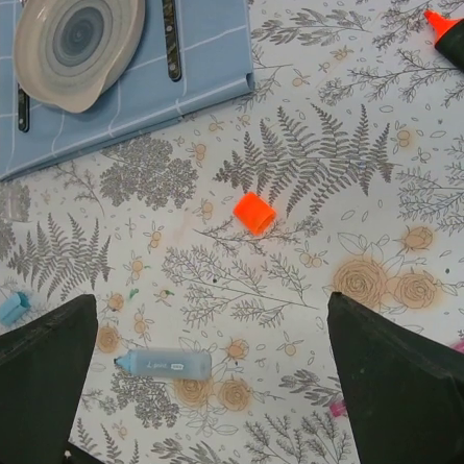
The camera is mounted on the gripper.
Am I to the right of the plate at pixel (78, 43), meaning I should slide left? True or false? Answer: true
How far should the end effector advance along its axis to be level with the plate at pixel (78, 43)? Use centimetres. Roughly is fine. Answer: Approx. 41 cm.
